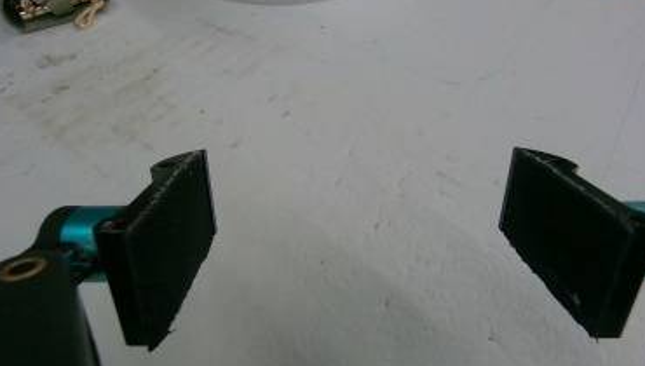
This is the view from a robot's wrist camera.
Need the closer of the spot at pixel (529, 89) and the spot at pixel (476, 208) to the camera.
Answer: the spot at pixel (476, 208)
How much distance separates the camera from the spot at pixel (398, 203)? I need it in cm. Spell it out.
Answer: sixteen centimetres
Camera-to-spot at pixel (549, 230) range? I need it in cm. Spell it out.
Answer: nine centimetres
Next: the spot at pixel (14, 7) or the spot at pixel (570, 175), which is closer to the camera?
Answer: the spot at pixel (570, 175)
dist the spot at pixel (476, 208) to the spot at pixel (434, 281)? I need it in cm. Spell it out.
Answer: four centimetres
